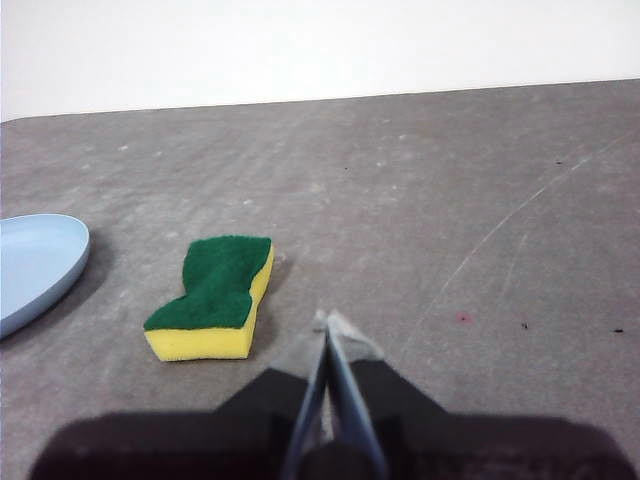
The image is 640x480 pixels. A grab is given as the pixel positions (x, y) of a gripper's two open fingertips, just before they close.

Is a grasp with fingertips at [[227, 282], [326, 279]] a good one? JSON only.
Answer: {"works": false, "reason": "finger_hits_object"}

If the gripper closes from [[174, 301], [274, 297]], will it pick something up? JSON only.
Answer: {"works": true}

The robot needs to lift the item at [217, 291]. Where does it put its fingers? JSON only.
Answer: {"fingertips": [[177, 286], [283, 283]]}

